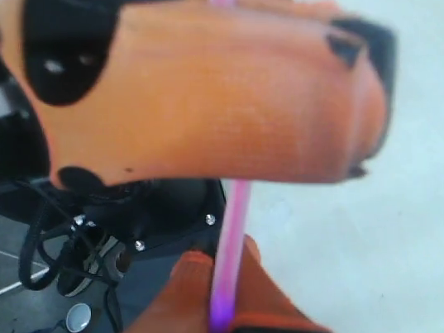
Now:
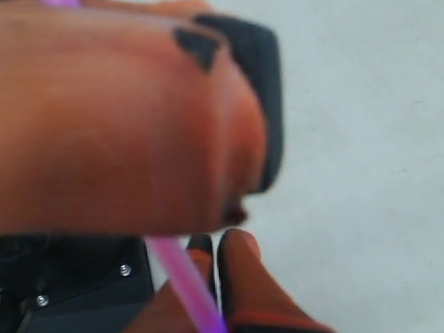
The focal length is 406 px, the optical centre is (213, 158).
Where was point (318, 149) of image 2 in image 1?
[413, 115]
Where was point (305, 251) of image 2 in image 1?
[400, 213]
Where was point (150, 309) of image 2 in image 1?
on the gripper
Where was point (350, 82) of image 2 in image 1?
out of view
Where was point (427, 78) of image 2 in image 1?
out of view
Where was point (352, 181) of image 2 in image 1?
out of view
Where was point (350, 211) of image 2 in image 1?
out of view
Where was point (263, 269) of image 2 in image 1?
on the gripper
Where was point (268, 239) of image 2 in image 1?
[361, 201]
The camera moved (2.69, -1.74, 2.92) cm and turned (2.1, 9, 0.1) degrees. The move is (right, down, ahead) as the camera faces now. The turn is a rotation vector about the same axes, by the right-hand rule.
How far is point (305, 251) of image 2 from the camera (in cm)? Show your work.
Same point in image 1: (400, 213)
Lens distortion: small
Corrected for the turn = (400, 213) rotated by (-2.1, -9, -0.1) degrees = (328, 224)
Parallax in y = 224 - 251 = -27 px
Pixels from centre = 224 - 158 = 66 px
Depth = (focal length × move down - pixels from centre × move ahead) / parallax = (406 × (-1.74) - 66 × 2.92) / (-27) = (-706.44 - 192.72) / (-27) = -899.16 / (-27) = 33.3 cm
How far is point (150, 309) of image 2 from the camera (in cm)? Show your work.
Same point in image 1: it moves with the camera, so can't triangulate
Depth by eye ≈ 7.9 cm
